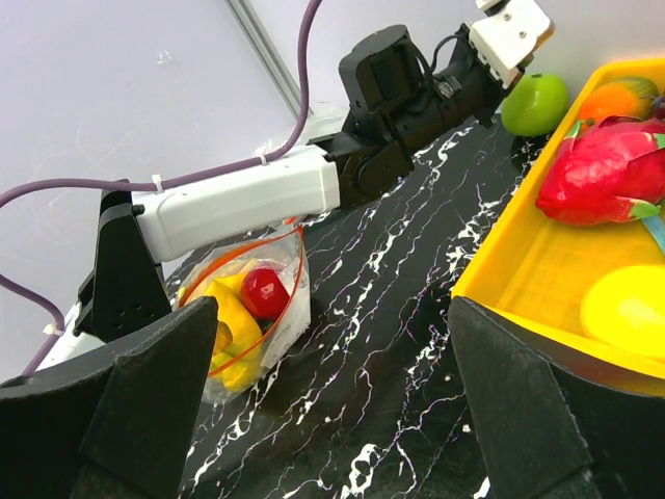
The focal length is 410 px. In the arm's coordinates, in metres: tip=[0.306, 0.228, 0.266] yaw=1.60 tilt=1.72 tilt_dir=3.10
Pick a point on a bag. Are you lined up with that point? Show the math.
Bag: pixel (257, 280)
Where the gripper would land if lowered straight down: below the picture
Gap right in the picture ≈ -0.193 m
Gap up in the picture ≈ 0.263 m
Picture right, in the arm's axes = (cos(yaw), sin(yaw)) = (cos(1.60), sin(1.60)) = (-0.029, 1.000)
Picture up, in the arm's axes = (-sin(yaw), cos(yaw)) = (-1.000, -0.029)
Move = gap right × picture right + gap up × picture up = -0.193 × (-0.029, 1.000) + 0.263 × (-1.000, -0.029) = (-0.257, -0.201) m
Goal = tip + move = (0.306, 0.228) + (-0.257, -0.201) = (0.049, 0.027) m
Distance to move = √((-0.257)² + (-0.201)²) = 0.326 m
Lined up (within 0.02 m)? 0.326 ≥ 0.02, so no
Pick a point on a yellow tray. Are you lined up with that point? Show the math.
Yellow tray: pixel (534, 267)
Where the gripper would land if lowered straight down: below the picture
Gap right in the picture ≈ 0.108 m
Gap up in the picture ≈ 0.201 m
Picture right, in the arm's axes = (cos(yaw), sin(yaw)) = (cos(1.60), sin(1.60)) = (-0.029, 1.000)
Picture up, in the arm's axes = (-sin(yaw), cos(yaw)) = (-1.000, -0.029)
Move = gap right × picture right + gap up × picture up = 0.108 × (-0.029, 1.000) + 0.201 × (-1.000, -0.029) = (-0.204, 0.102) m
Goal = tip + move = (0.306, 0.228) + (-0.204, 0.102) = (0.102, 0.330) m
Distance to move = √((-0.204)² + 0.102²) = 0.228 m
Lined up (within 0.02 m)? 0.228 ≥ 0.02, so no
